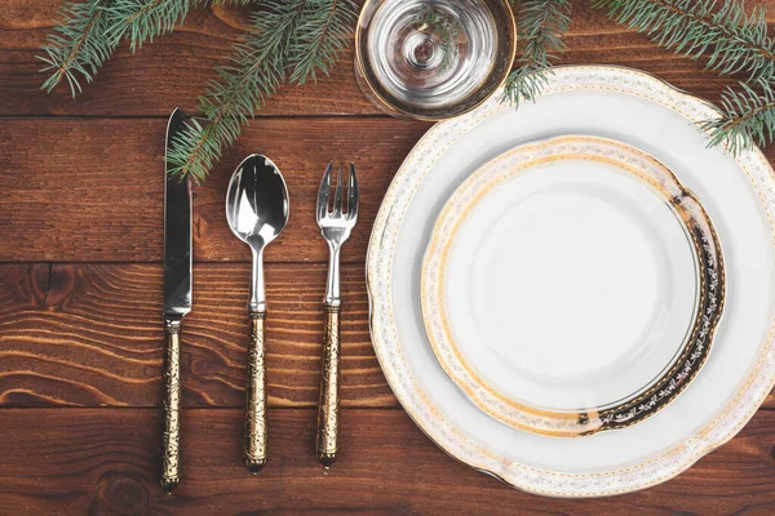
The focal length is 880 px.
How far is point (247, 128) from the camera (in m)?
0.56
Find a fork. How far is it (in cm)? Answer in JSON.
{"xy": [333, 236], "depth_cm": 55.4}
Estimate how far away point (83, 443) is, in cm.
57.1
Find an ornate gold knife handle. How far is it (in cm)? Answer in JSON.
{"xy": [172, 406], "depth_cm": 55.2}
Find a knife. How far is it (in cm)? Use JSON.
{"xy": [173, 302], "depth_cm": 55.5}
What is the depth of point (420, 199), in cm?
54.5
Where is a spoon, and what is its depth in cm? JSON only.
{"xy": [257, 231], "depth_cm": 55.3}
